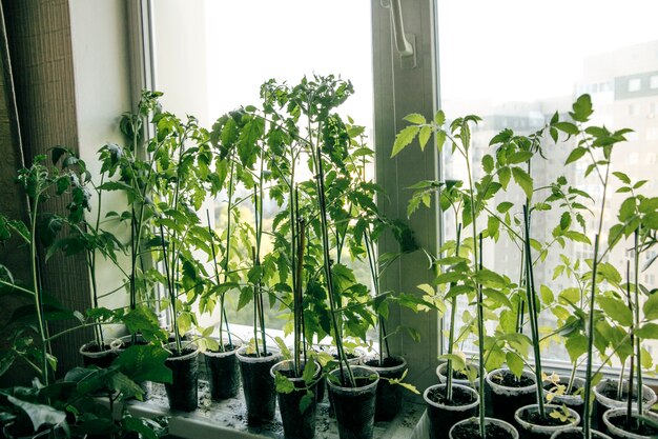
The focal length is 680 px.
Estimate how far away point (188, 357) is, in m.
1.057
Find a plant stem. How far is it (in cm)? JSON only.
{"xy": [329, 275], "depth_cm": 89.5}
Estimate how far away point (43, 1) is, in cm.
115.6
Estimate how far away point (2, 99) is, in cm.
111.4
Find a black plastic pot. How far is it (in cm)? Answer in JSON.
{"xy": [258, 384], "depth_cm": 101.0}
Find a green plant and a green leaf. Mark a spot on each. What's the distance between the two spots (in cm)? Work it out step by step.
Green plant: at (470, 215), depth ≈ 86.3 cm
Green leaf: at (144, 363), depth ≈ 82.3 cm
Offset across the image ≈ 44.4 cm
Depth offset = 86.3 − 82.3 = 4.0 cm
Distance = √(offset across the image² + depth offset²) = √(44.4² + 4.0²) = 44.6 cm
